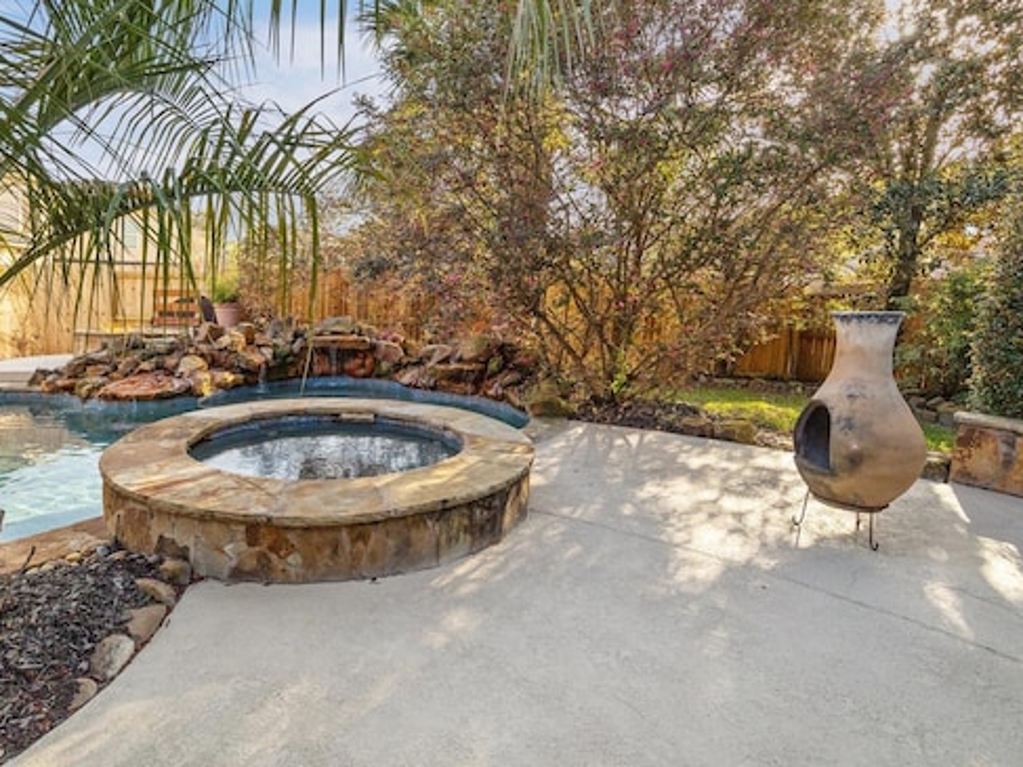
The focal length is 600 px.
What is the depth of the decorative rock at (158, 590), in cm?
263.1
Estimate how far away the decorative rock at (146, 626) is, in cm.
241.8
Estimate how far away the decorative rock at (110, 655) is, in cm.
215.4
